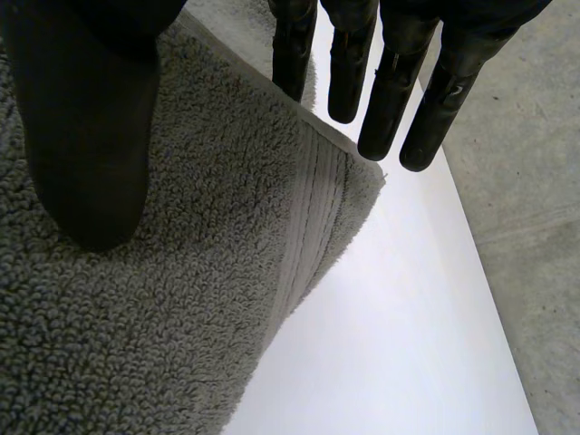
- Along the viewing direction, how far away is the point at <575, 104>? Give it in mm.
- 486 millimeters
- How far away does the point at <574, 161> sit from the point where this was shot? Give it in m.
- 0.476 meters
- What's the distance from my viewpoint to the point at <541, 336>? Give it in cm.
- 46.6 centimeters
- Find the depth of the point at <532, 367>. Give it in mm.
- 467 millimeters
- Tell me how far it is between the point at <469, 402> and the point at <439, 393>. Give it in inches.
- 2.4 inches
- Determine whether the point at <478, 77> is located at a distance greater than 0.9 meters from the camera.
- no
